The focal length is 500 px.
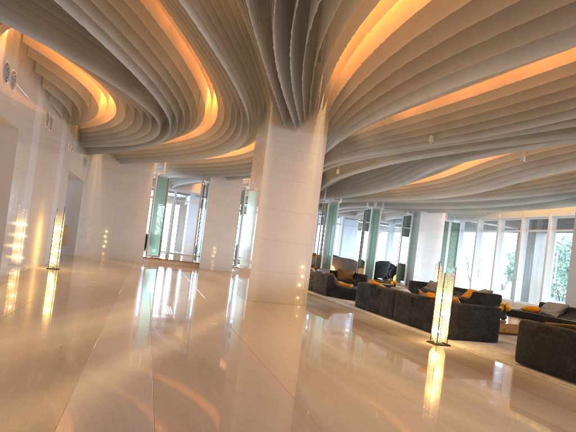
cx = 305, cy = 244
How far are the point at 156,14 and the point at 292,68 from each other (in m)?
1.97

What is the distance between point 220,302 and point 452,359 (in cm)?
438

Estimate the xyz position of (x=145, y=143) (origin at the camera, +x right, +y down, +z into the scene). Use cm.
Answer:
(-459, -292, 1431)

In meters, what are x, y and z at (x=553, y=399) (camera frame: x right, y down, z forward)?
(2.32, 1.45, 4.67)

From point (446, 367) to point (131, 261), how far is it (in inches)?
575

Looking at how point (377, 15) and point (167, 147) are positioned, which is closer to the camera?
point (377, 15)

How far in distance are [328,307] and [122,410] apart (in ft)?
25.3

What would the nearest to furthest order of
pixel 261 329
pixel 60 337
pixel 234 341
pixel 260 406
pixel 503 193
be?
pixel 260 406, pixel 60 337, pixel 234 341, pixel 261 329, pixel 503 193

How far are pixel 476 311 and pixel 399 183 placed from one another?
27.3 ft

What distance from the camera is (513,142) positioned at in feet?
30.0

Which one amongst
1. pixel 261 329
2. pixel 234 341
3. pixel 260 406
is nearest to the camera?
pixel 260 406

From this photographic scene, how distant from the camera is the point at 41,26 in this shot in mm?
6783

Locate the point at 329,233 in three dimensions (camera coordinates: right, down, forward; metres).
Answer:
(1.06, -0.48, 21.47)

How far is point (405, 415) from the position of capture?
11.8 feet

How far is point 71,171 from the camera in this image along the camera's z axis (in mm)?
14653

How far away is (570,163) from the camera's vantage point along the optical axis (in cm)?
1040

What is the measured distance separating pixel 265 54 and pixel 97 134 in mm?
9821

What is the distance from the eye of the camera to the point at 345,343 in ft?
20.7

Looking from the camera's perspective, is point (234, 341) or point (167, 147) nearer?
point (234, 341)

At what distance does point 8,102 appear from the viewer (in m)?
7.87

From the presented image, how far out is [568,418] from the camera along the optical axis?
4.07 meters

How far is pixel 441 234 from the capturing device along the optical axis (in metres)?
22.2

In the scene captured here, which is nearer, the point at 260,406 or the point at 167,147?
the point at 260,406
